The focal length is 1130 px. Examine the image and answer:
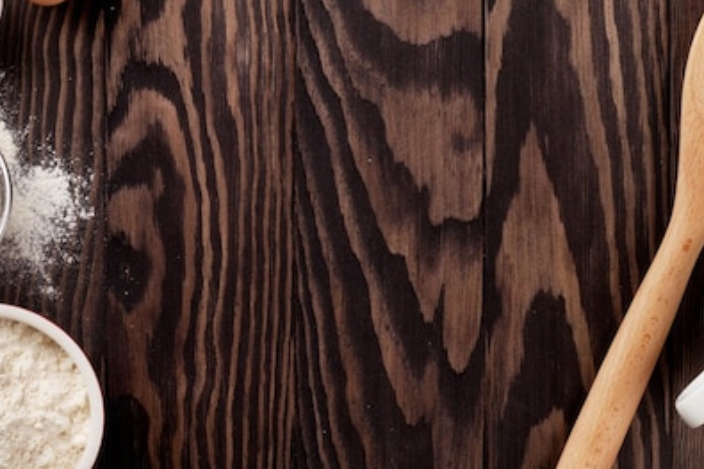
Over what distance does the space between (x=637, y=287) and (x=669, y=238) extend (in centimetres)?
5

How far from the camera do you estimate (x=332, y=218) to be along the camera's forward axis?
735 millimetres

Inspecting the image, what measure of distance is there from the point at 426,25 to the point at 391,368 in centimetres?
22

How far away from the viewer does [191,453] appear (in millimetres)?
735

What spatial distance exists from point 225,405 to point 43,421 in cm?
12

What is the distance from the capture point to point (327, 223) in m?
0.74

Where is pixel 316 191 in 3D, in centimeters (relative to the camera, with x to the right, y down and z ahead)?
(-2, -3, 74)

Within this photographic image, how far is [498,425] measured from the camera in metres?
0.73

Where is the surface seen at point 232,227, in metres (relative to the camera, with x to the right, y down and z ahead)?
(-0.08, 0.00, 0.74)

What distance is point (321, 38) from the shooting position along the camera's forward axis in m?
0.73

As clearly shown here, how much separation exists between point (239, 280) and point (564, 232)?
0.21 meters

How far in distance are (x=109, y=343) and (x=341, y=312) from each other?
150 millimetres

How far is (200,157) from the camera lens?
0.74 metres

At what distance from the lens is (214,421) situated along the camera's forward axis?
29.0 inches

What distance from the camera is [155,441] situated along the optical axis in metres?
0.73

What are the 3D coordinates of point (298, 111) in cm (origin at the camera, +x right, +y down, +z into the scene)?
(-3, -8, 74)

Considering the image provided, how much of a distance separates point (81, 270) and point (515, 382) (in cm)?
29

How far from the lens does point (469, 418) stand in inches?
28.8
